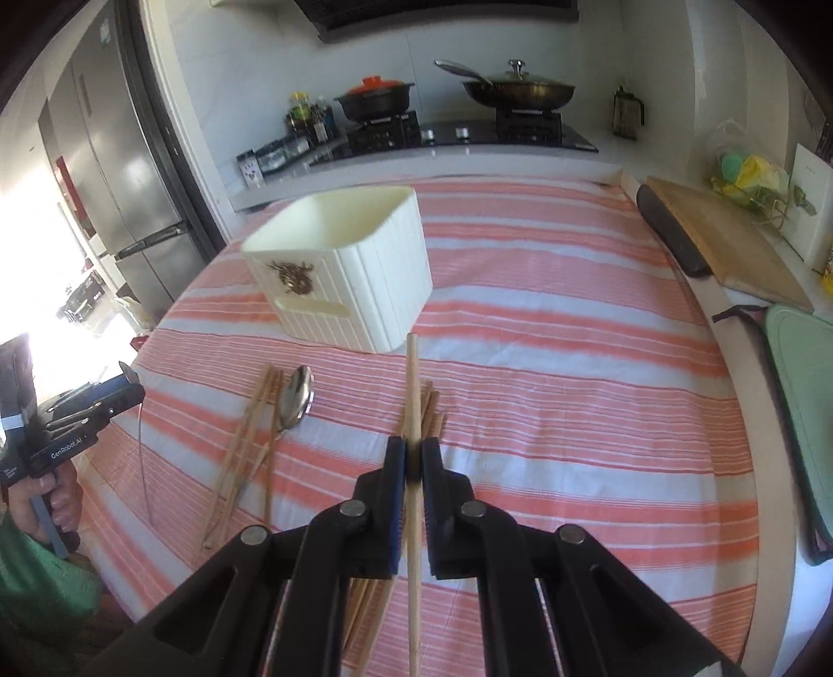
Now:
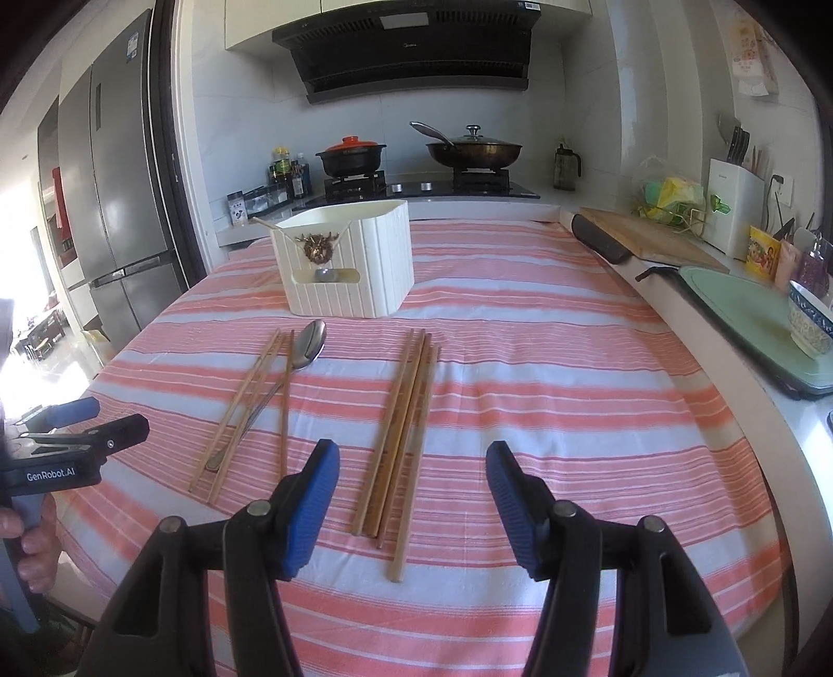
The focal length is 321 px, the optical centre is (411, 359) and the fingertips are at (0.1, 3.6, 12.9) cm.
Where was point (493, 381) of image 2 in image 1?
[498, 488]
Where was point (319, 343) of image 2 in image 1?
[305, 400]
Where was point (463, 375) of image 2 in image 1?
[465, 470]
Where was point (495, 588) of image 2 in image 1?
out of view
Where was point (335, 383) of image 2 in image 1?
[320, 459]
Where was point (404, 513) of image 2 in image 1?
[370, 637]
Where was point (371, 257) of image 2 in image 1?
[358, 291]
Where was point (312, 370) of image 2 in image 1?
[298, 434]
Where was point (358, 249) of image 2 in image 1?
[340, 283]
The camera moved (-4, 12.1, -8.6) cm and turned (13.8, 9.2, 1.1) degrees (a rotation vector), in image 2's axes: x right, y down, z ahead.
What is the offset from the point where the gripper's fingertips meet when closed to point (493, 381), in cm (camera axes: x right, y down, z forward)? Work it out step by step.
Match in image 1: (498, 488)
Lens distortion: small
With the camera's turn undone = (498, 488) rotated by (-13.8, -9.2, -1.1) degrees = (456, 582)
Shift in y = 582 − 381 = 201 px
Pixels from centre = 582 − 359 = 223 px
Depth = (focal length × move down − pixels from centre × move ahead) ÷ shift = (321 × 12.1 − 223 × (-8.6)) ÷ 201 = (3884.1 − (-1917.8)) ÷ 201 = 5801.9 ÷ 201 = 28.9 cm
Right of the camera ≈ 7.6 cm
Down from the camera ≈ 2.0 cm
Offset = (right, down, depth) − fingertips = (7.6, 2.0, 28.9) − (0.1, 3.6, 12.9) = (7.5, -1.6, 16.0) cm
Between the fingers? no
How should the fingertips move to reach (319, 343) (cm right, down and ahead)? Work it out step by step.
Match in image 1: (305, 400)
Lens distortion: small
With the camera's turn undone = (305, 400) rotated by (-13.8, -9.2, -1.1) degrees = (236, 492)
Shift in y = 492 − 343 = 149 px
Pixels from centre = 492 − 359 = 133 px
Depth = (focal length × move down − pixels from centre × move ahead) ÷ shift = (321 × 12.1 − 133 × (-8.6)) ÷ 149 = (3884.1 − (-1143.8)) ÷ 149 = 5027.9 ÷ 149 = 33.7 cm
Right of the camera ≈ -9.9 cm
Down from the camera ≈ -1.8 cm
Offset = (right, down, depth) − fingertips = (-9.9, -1.8, 33.7) − (0.1, 3.6, 12.9) = (-10.0, -5.4, 20.8) cm
Between the fingers? no
